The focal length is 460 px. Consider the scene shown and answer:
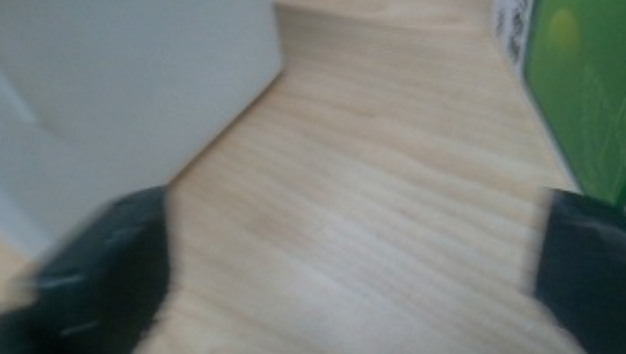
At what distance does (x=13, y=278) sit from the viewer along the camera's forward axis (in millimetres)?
187

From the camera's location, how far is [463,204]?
181 millimetres

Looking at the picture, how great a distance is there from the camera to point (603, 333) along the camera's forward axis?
0.236 ft

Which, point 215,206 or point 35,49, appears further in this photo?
point 215,206

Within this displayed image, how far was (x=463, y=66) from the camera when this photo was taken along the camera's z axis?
241 millimetres

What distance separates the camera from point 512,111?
0.698 feet

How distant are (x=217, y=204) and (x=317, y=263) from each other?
0.055 metres

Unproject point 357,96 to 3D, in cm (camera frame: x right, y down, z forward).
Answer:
(2.3, -4.1, 23.7)

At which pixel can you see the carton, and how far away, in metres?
(624, 66), 0.133 metres

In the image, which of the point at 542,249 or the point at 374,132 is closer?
the point at 542,249

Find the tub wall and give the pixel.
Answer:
[92, 66]

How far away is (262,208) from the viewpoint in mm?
194

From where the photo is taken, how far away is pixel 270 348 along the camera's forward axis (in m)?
0.151

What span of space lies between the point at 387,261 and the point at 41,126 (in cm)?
12.6

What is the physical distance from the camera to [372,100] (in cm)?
23.2

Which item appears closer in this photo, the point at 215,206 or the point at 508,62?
the point at 215,206

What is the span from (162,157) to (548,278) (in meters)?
0.159

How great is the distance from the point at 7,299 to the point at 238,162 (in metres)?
0.110

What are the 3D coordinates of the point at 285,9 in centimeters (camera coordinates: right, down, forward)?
(-1.9, -11.2, 31.2)
